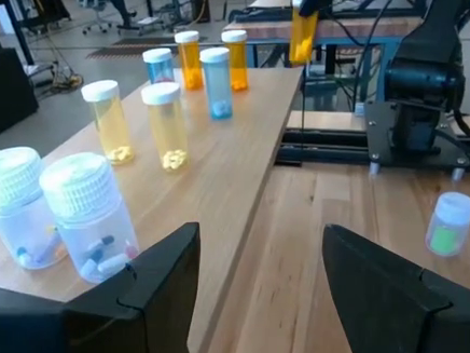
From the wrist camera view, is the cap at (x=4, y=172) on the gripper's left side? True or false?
true

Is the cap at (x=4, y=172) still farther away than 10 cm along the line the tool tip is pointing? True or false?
false

